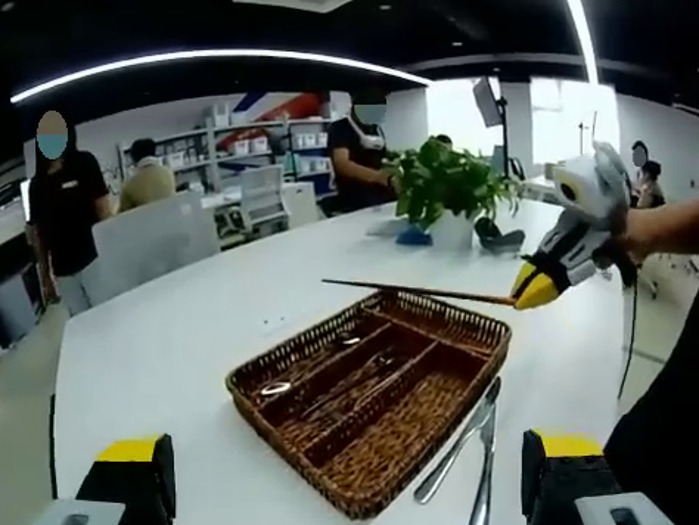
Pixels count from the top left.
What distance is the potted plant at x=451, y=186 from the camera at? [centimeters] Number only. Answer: 77.9
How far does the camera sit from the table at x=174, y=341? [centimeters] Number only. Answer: 53.0
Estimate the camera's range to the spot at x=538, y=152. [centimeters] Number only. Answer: 441.0
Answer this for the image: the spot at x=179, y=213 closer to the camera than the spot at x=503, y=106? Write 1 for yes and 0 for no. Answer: 1
